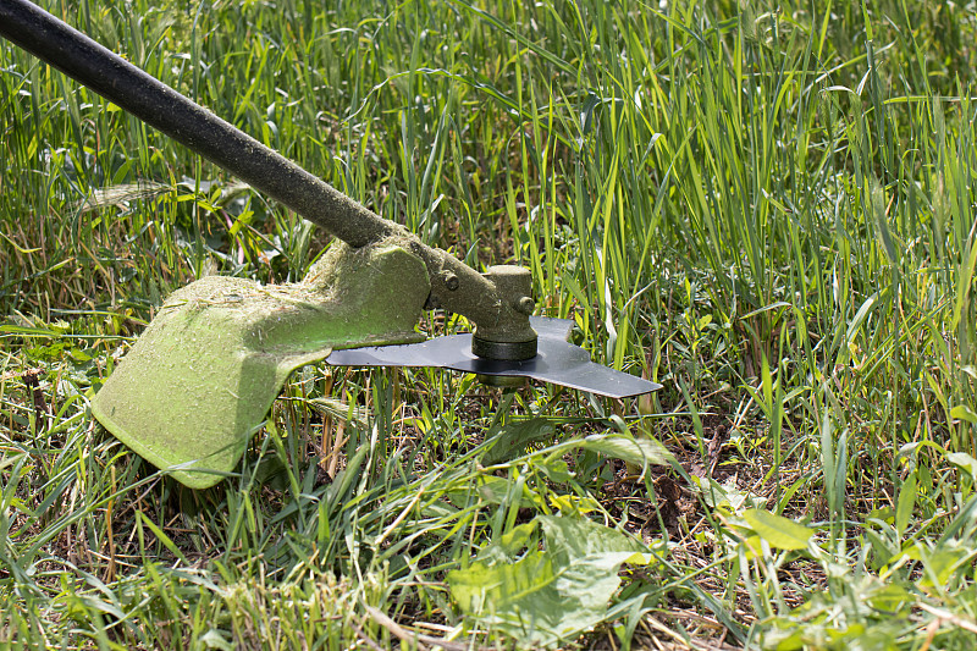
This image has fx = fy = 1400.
true distance the metal cutting blade seen at x=536, y=368 to the broad green leaf seen at x=547, y=581: 0.198 m
length (the metal cutting blade): 0.249 m
real length of the blade washer: 0.049 m
distance from camera to the broad green leaf seen at x=547, y=581: 0.911 m
camera depth of the metal cutting blade: 1.056 m
